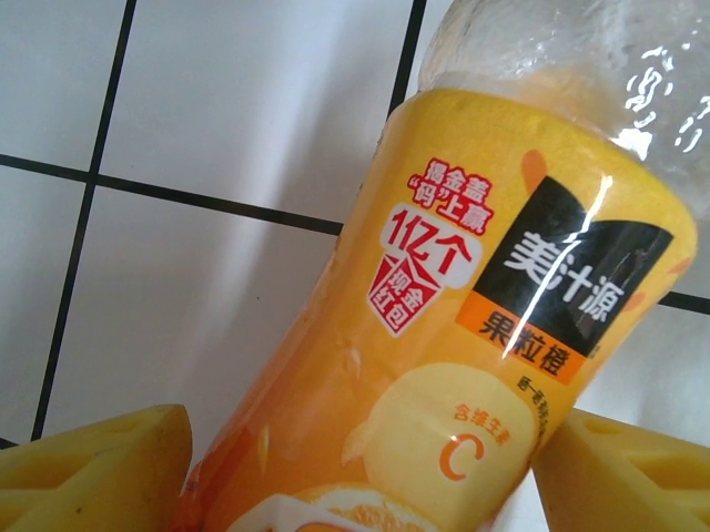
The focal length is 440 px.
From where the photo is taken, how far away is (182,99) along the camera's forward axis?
14.5cm

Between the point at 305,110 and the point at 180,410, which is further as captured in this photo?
the point at 305,110

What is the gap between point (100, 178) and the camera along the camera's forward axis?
0.496 ft

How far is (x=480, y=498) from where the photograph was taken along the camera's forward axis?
0.230 ft

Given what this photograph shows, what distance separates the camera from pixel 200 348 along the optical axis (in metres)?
0.140

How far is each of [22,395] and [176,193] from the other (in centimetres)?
9.3

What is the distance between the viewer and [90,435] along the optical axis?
0.249 feet

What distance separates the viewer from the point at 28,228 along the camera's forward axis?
0.157m

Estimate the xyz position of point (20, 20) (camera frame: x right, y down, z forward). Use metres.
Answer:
(-0.122, -0.091, 0.161)

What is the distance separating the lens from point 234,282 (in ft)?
0.455

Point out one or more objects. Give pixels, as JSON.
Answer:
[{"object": "orange-labelled plastic bottle", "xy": [477, 333]}]

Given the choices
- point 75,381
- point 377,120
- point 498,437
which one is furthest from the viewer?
point 75,381

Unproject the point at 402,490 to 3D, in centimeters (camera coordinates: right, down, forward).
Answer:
(0.7, 3.2, 6.3)

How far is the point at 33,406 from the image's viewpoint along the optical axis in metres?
0.154

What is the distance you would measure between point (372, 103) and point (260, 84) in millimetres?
37

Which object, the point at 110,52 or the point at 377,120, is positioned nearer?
the point at 377,120

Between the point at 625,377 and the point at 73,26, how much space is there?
0.691ft

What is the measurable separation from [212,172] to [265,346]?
0.192 feet
